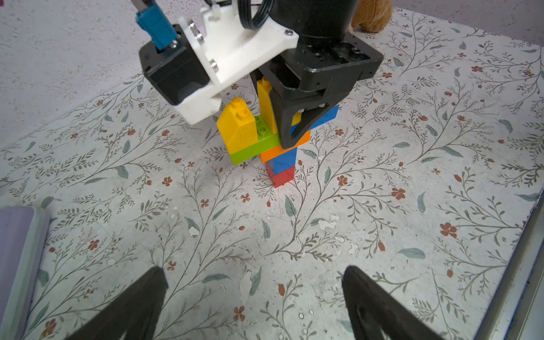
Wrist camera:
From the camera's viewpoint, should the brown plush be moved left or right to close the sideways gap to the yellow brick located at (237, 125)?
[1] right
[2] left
2

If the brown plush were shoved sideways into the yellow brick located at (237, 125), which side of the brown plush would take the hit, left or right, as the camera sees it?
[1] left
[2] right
1

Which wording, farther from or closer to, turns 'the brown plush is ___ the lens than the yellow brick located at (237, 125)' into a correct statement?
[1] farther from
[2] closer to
1

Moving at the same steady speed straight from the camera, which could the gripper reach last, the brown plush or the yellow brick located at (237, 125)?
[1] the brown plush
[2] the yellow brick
1

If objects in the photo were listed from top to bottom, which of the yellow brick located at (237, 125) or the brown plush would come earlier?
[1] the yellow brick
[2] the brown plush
2

